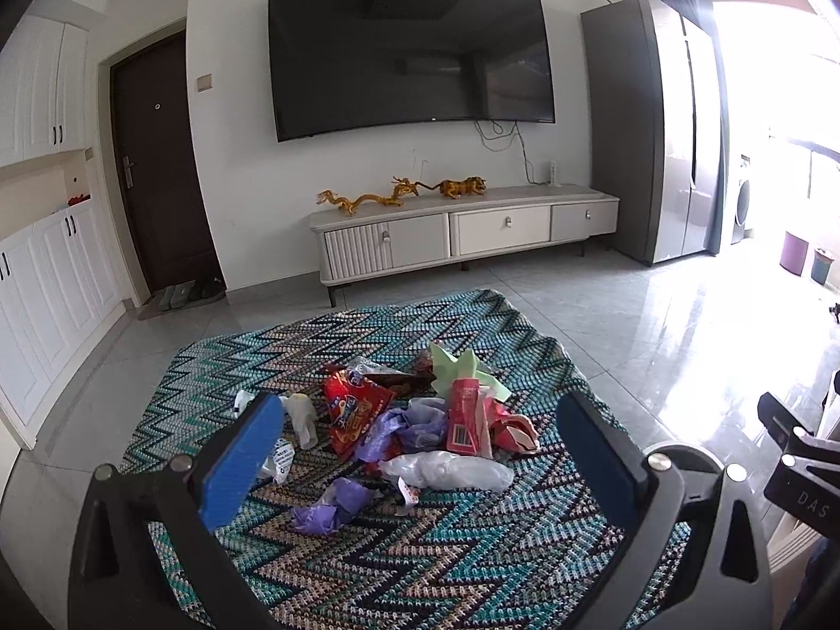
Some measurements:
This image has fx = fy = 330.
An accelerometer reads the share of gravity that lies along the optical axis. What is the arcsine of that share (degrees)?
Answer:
32 deg
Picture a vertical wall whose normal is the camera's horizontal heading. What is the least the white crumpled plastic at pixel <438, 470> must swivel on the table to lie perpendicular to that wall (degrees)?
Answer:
70 deg
